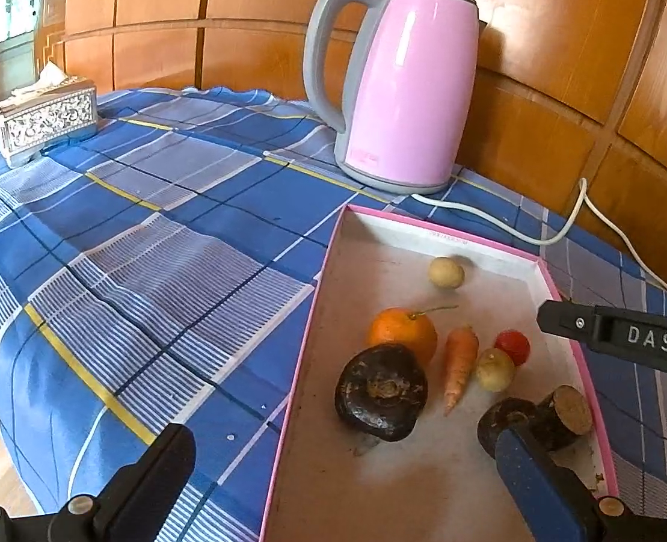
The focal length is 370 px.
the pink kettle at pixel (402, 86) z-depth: 33.3cm
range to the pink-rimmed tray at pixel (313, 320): 20.8cm
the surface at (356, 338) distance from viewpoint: 22.8cm
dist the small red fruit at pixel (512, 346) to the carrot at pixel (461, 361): 4.1cm
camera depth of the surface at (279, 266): 27.8cm
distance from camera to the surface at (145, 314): 21.6cm
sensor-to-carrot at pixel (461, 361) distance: 20.7cm
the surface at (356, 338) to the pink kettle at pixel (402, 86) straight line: 25.7cm
